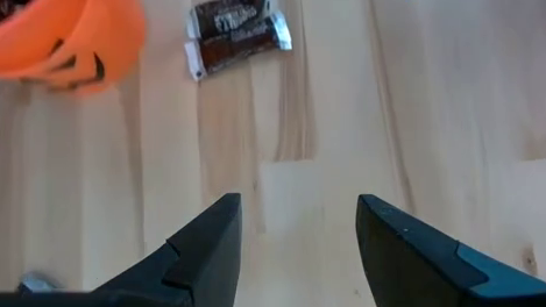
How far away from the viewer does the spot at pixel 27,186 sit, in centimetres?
28 centimetres.
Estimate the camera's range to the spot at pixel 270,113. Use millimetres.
280 millimetres.
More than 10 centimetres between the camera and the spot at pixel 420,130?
Yes.
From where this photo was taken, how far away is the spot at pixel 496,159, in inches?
10 inches.
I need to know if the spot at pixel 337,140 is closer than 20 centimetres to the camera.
No.
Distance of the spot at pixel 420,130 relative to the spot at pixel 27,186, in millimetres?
294 millimetres.
